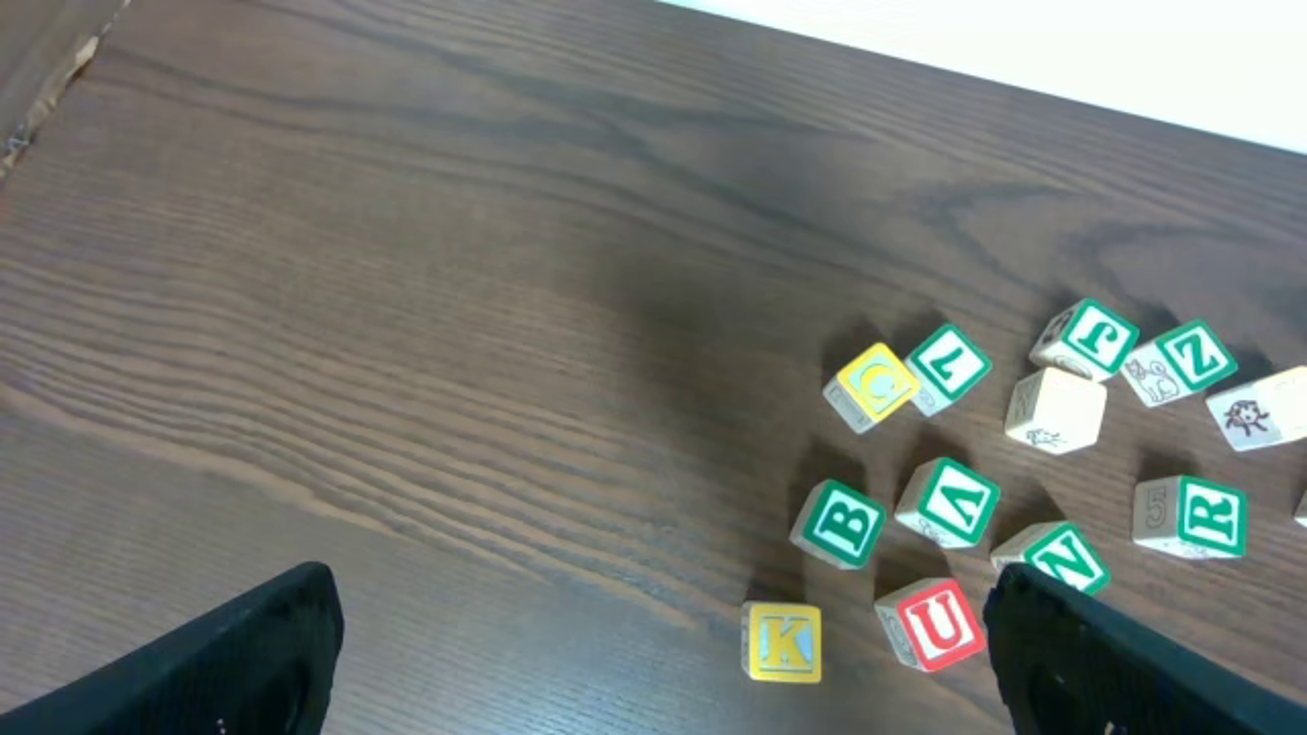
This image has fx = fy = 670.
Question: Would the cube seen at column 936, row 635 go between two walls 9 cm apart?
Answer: Yes

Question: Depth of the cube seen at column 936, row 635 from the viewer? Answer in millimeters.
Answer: 278 mm

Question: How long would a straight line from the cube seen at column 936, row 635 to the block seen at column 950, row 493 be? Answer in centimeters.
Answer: 6.1 cm

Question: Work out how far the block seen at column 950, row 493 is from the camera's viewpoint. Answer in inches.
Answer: 11.6 in

